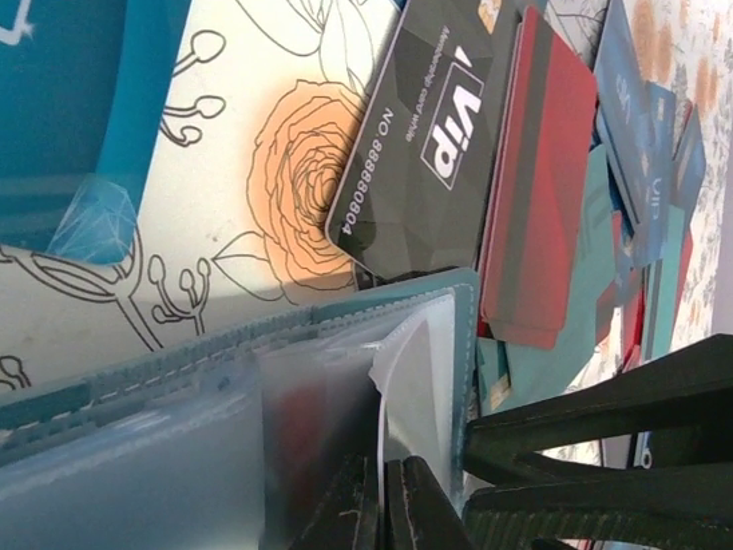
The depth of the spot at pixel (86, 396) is 7.3 cm.
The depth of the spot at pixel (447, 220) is 13.5 cm.
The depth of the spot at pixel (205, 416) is 8.0 cm.
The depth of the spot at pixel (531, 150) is 16.4 cm.
